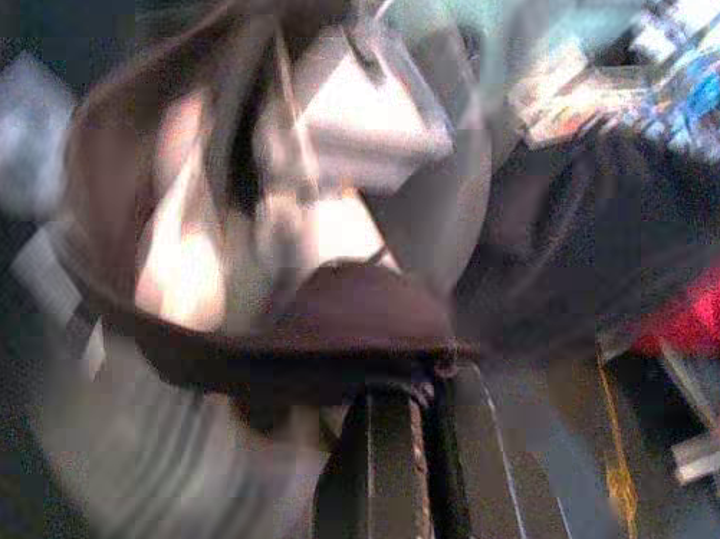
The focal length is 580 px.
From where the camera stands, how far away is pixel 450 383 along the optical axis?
0.272 ft

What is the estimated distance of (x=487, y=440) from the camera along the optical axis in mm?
73

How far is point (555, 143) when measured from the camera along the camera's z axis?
79.8 cm

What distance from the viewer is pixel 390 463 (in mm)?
74

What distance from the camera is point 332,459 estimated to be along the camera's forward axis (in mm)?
78

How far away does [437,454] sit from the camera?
0.247 ft

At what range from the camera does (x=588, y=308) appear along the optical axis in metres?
0.859

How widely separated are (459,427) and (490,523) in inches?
0.57

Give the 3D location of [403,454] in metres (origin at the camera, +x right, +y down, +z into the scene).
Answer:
(0.006, 0.024, 0.075)

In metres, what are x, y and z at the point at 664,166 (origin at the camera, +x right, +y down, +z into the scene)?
(0.406, -0.137, 0.766)

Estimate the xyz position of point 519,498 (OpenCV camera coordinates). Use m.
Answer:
(0.018, 0.026, 0.066)

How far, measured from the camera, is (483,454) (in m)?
0.072

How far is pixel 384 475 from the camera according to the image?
0.234ft
